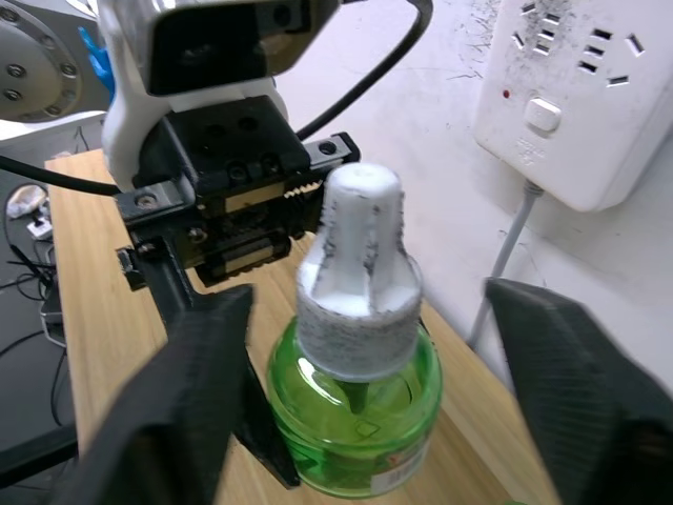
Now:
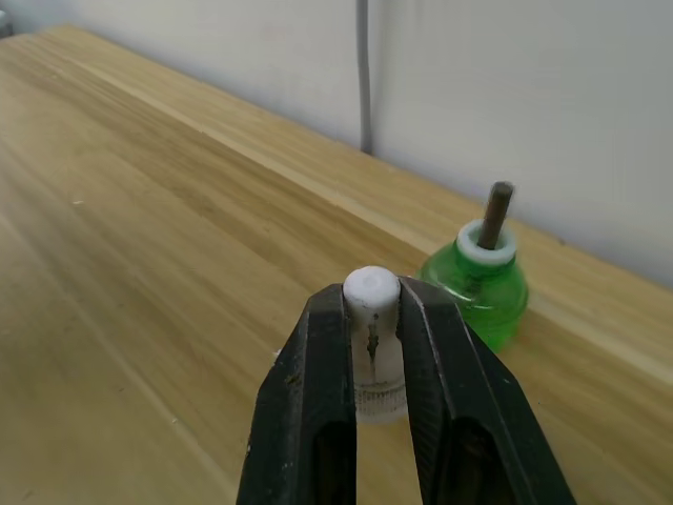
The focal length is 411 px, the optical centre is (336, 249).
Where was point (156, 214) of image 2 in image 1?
hidden
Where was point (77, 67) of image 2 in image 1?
hidden
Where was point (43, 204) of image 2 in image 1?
hidden
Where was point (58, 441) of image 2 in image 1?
out of view
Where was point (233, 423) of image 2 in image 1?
out of view
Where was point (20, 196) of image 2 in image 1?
hidden
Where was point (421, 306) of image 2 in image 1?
on the gripper
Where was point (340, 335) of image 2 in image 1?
on the gripper
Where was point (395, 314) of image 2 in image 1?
on the gripper
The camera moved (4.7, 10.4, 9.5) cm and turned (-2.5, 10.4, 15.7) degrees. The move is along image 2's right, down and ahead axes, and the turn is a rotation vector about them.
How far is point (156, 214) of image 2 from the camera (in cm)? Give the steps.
Same point in image 1: hidden, so can't triangulate
Depth by eye ≈ 24.6 cm
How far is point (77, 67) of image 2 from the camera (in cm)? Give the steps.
Same point in image 1: hidden, so can't triangulate
Depth by eye ≈ 42.0 cm
